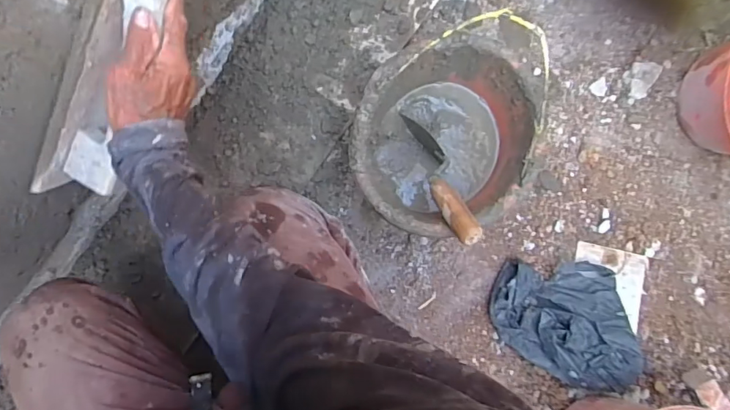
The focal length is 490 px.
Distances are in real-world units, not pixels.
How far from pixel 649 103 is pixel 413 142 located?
47.0 centimetres

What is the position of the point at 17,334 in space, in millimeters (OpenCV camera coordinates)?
(-368, 138, 503)

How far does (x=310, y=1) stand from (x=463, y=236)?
1.629ft

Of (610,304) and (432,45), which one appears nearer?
(432,45)

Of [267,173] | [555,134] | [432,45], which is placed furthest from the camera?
[555,134]

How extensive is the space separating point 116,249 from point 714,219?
1.12 meters

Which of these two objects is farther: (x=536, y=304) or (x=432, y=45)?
(x=536, y=304)

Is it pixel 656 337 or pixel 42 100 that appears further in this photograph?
pixel 656 337

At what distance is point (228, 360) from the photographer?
1.486 ft

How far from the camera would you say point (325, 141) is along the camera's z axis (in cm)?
84.9

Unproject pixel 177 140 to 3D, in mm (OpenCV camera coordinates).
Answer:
(-192, -65, 501)

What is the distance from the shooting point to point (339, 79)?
869 millimetres

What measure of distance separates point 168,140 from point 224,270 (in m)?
0.14

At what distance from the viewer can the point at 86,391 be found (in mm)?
500

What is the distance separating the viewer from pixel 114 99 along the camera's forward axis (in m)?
0.46

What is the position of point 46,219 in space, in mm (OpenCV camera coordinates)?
(-419, 19, 634)

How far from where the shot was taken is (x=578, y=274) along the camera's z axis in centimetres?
87.8

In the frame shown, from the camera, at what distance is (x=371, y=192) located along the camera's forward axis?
710 millimetres

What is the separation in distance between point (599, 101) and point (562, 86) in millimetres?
77

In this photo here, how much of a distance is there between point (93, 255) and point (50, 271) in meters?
0.07

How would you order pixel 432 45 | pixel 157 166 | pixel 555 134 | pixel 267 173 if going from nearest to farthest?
pixel 157 166 < pixel 432 45 < pixel 267 173 < pixel 555 134

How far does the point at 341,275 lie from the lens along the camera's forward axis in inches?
25.24

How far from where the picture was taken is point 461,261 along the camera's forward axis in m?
0.91
